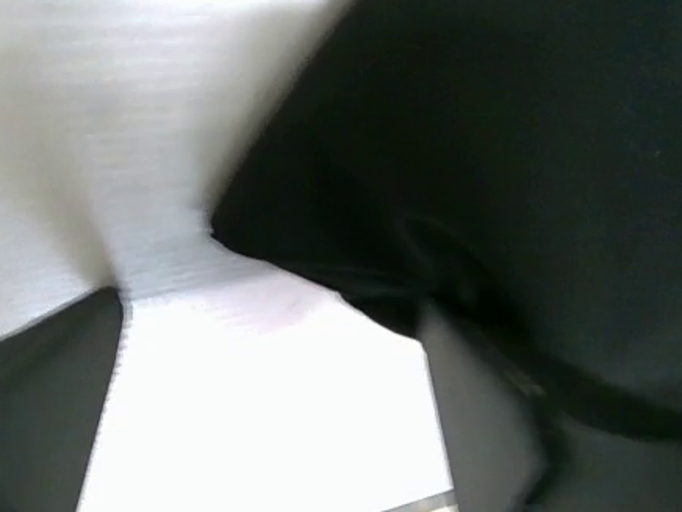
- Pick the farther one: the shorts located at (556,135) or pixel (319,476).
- Pixel (319,476).
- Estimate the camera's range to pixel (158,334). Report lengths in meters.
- 0.164 meters.
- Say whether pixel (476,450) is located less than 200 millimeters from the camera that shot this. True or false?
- True.
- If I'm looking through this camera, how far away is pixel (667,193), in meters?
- 0.147 meters.
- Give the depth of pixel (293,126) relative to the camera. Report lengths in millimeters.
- 119 millimeters.
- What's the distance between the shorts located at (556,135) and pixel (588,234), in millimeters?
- 31 millimeters.
